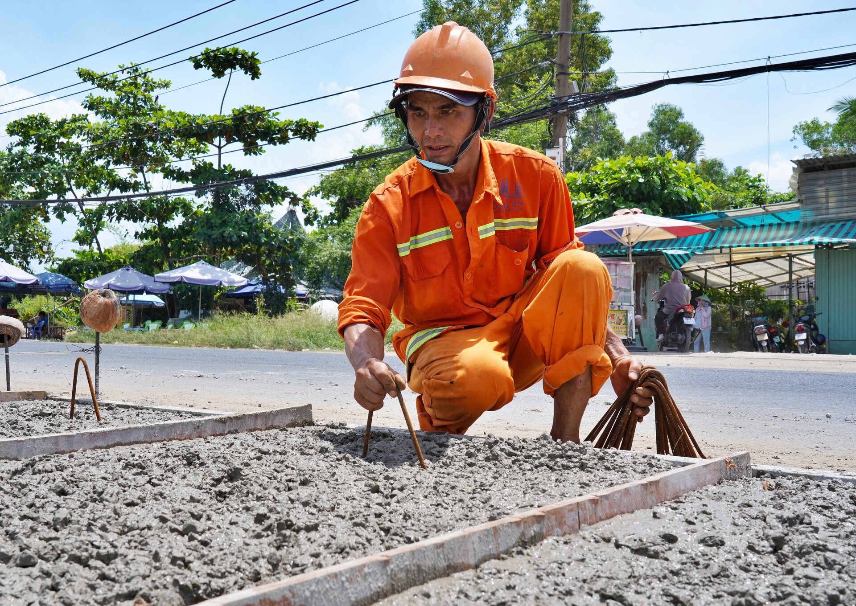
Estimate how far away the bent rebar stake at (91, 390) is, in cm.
363.9
